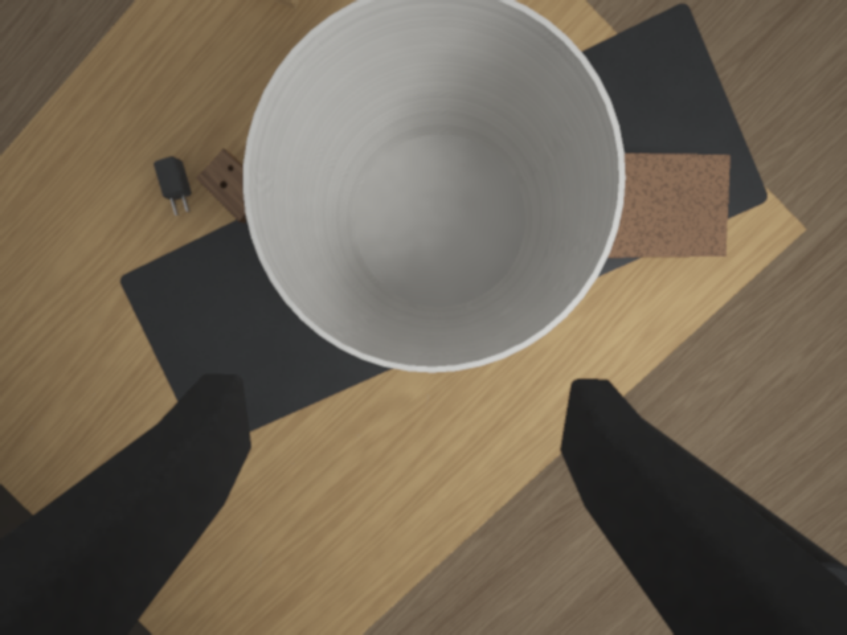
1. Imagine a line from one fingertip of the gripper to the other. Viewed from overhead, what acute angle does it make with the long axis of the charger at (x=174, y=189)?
74°
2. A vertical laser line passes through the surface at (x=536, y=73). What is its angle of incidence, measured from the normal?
87°
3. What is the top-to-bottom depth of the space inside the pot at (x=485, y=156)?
20.5 centimeters
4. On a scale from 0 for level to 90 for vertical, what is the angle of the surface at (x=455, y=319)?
76°
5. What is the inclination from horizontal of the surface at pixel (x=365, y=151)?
74°
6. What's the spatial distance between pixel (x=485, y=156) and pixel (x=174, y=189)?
32.0 centimeters
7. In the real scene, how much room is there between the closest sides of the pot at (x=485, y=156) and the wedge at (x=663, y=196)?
4.0 centimeters
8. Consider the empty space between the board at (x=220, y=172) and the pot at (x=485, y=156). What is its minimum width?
8.0 centimeters
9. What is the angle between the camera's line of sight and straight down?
5°
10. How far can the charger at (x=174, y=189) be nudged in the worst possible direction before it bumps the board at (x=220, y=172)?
1.3 centimeters
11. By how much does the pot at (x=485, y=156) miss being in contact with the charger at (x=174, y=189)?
16.0 centimeters
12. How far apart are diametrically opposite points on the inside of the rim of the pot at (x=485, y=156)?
23.3 centimeters
